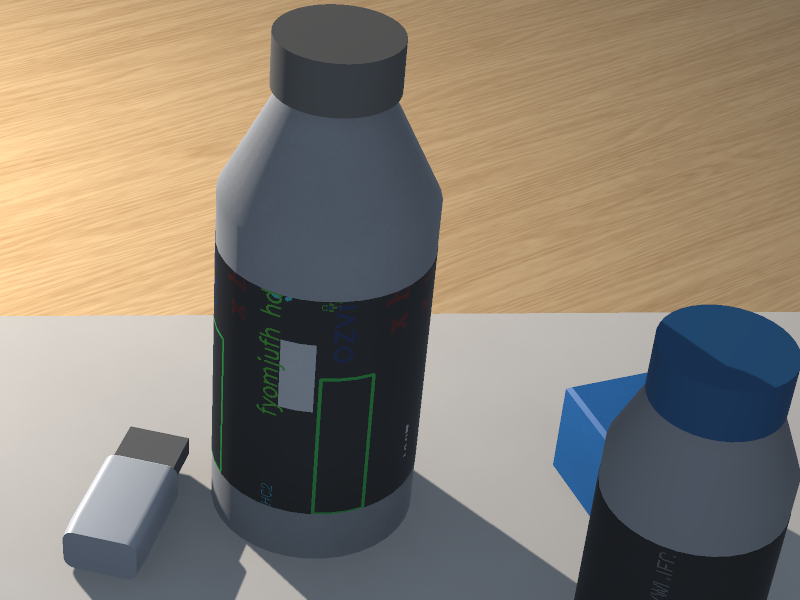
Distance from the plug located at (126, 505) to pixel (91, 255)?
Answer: ~70.4 centimetres.
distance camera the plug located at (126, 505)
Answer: ~40.5 centimetres.
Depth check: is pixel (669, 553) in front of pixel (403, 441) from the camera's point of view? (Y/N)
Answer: Y.
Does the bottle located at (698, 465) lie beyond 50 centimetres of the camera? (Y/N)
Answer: N.
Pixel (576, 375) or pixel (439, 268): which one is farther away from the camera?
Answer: Pixel (439, 268).
